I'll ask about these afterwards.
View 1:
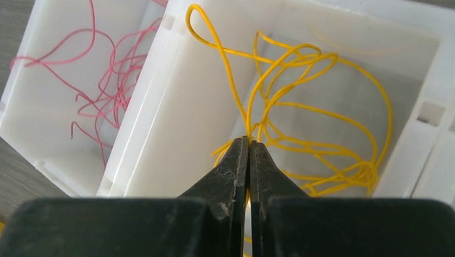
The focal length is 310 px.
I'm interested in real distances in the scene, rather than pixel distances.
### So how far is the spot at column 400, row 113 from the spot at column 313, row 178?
6.2cm or so.

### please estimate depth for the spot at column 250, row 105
Depth: 20.8cm.

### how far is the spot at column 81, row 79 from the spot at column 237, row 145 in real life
roughly 16.4cm

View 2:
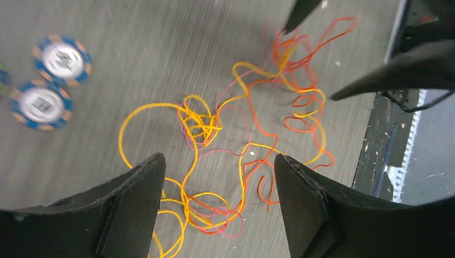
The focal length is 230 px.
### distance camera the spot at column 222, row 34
Around 25.6cm.

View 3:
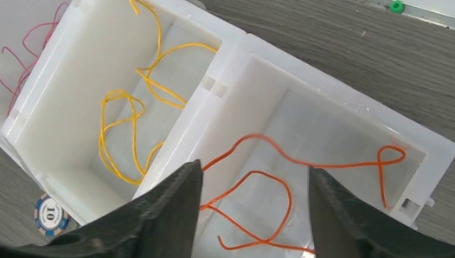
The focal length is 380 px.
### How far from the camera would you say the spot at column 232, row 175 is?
Looks like 27.1cm.

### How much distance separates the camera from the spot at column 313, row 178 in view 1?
Depth: 18.6cm.

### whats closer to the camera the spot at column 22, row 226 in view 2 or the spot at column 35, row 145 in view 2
The spot at column 22, row 226 in view 2 is nearer the lens.

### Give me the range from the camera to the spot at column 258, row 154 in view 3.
It's roughly 27.3cm from the lens.

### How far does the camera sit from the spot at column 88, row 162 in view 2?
20.8cm from the camera.

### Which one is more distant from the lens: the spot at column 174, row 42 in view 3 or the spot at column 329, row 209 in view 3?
The spot at column 174, row 42 in view 3 is the more distant one.

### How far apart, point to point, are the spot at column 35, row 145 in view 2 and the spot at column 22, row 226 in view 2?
Around 19.0cm, point to point.

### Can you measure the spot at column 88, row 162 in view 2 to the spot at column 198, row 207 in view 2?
Straight line: 11.8cm.

